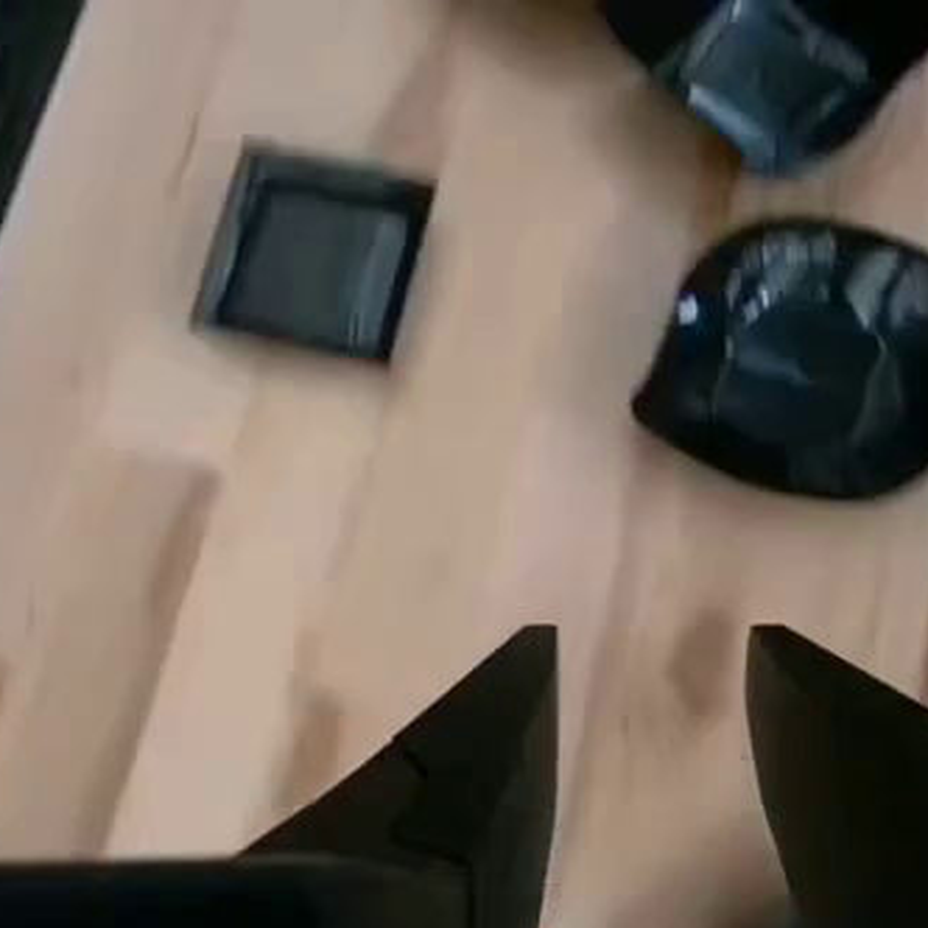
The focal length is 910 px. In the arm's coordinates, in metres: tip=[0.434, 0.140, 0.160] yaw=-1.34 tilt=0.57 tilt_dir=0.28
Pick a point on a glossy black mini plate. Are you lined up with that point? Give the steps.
Glossy black mini plate: pixel (322, 219)
Spot straight below the gripper: (631, 679)
Offset right in the picture ≈ -0.096 m
Offset up in the picture ≈ 0.139 m
Picture right, in the arm's axes = (cos(yaw), sin(yaw)) = (cos(-1.34), sin(-1.34)) = (0.229, -0.973)
Picture up, in the arm's axes = (-sin(yaw), cos(yaw)) = (0.973, 0.229)
Move = offset right × picture right + offset up × picture up = -0.096 × (0.229, -0.973) + 0.139 × (0.973, 0.229) = (0.113, 0.125) m
New position = tip + move = (0.434, 0.140) + (0.113, 0.125) = (0.547, 0.265) m
Length of the move = √(0.113² + 0.125²) = 0.169 m
Lined up (within 0.02 m)? 0.169 ≥ 0.02, so no
